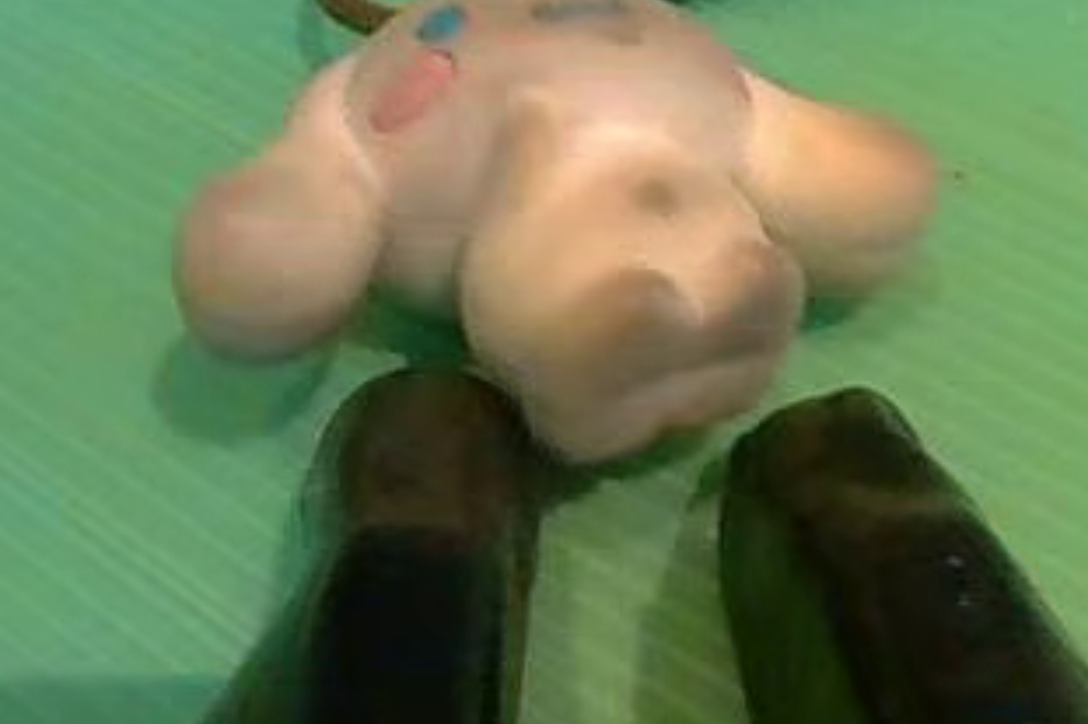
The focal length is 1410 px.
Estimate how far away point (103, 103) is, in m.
0.137
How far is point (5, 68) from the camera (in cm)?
14.1
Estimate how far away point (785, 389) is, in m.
0.110
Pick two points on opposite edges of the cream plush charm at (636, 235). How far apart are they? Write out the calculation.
Real span ≈ 4.6 cm
Edges: (286, 125), (840, 300)
Span in the image = √((840 - 286)² + (300 - 125)²) = 581 px
